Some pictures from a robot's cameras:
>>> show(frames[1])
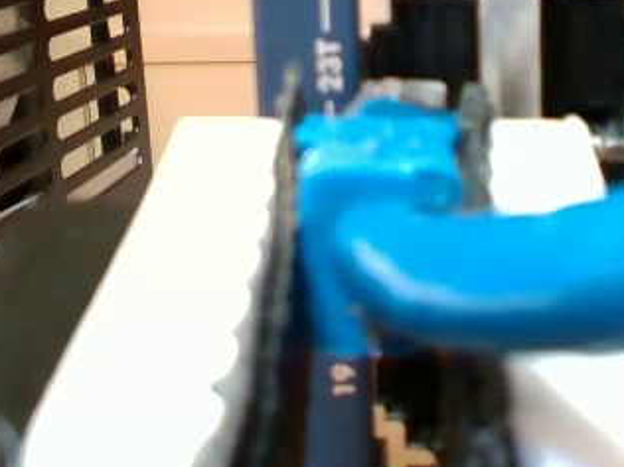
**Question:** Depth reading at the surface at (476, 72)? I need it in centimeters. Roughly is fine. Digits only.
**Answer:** 10

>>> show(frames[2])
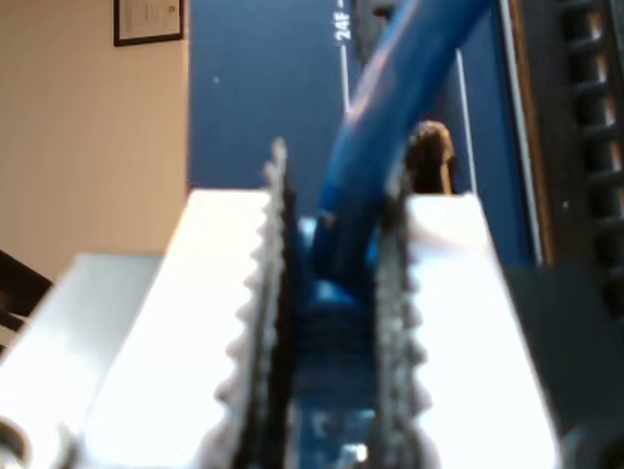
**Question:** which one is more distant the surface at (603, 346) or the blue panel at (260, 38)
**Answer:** blue panel at (260, 38)

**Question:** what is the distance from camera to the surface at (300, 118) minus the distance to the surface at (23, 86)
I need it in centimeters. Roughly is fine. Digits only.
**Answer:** -440

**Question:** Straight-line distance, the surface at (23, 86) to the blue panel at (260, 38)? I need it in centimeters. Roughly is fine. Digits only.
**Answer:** 466

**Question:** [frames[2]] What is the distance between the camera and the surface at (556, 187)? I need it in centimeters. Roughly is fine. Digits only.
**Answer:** 12

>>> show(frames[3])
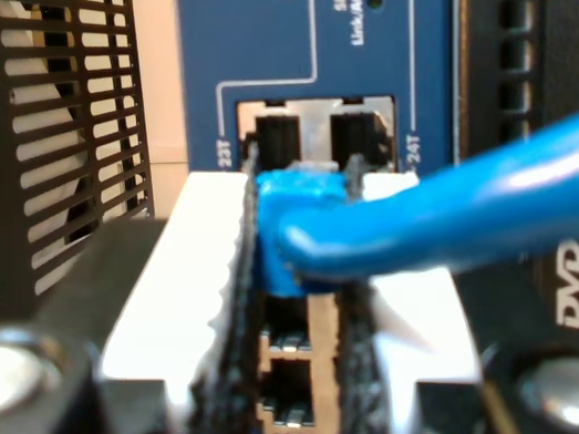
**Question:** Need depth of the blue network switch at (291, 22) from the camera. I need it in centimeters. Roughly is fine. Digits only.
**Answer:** 11

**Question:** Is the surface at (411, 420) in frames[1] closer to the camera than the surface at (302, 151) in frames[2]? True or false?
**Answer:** True

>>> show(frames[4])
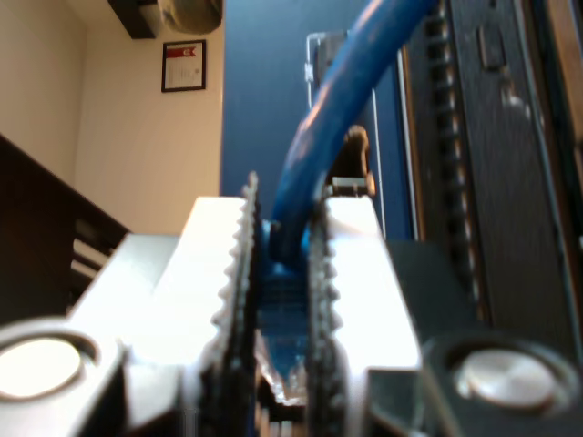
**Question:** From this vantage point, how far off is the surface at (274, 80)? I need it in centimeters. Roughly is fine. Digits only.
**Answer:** 16

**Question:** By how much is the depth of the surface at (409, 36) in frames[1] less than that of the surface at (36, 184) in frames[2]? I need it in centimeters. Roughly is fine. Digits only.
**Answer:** 424

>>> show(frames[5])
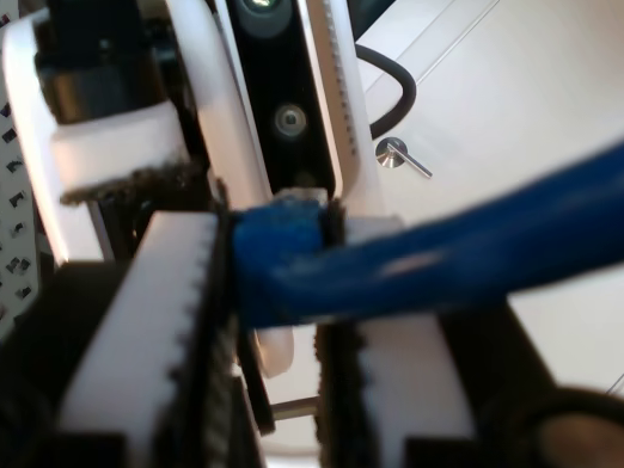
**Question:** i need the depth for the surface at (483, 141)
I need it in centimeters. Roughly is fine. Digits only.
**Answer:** 141

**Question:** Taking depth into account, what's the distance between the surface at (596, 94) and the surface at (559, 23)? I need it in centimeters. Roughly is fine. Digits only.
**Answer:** 16

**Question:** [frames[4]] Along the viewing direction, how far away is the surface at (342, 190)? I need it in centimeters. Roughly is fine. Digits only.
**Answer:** 14

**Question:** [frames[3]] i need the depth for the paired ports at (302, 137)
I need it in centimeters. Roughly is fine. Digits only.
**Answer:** 11

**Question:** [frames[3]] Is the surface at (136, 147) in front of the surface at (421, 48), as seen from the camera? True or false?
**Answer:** False

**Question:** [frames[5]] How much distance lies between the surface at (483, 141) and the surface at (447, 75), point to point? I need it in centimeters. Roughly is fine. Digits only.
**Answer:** 15

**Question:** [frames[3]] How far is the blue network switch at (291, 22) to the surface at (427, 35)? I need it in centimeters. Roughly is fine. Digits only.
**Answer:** 2

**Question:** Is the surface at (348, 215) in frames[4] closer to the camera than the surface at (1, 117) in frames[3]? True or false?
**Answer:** True

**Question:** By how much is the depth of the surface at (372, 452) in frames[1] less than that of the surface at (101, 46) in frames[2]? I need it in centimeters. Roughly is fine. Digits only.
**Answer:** 447

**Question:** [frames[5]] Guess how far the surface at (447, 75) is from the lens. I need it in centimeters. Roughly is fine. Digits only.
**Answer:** 144

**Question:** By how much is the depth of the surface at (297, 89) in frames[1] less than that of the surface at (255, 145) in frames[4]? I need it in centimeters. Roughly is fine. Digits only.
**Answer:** 5

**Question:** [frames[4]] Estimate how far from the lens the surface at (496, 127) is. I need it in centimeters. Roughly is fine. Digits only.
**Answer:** 13

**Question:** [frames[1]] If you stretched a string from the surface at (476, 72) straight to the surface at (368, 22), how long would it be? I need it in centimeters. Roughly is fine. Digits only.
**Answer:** 1

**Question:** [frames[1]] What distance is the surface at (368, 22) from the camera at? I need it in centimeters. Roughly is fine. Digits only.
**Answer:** 10

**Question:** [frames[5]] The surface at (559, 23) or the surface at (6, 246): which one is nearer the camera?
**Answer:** surface at (559, 23)

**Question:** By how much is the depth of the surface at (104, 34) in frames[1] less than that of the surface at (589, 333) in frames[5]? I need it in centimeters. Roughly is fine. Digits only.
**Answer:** 84

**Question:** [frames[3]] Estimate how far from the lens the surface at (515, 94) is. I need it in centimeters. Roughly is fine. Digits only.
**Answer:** 10

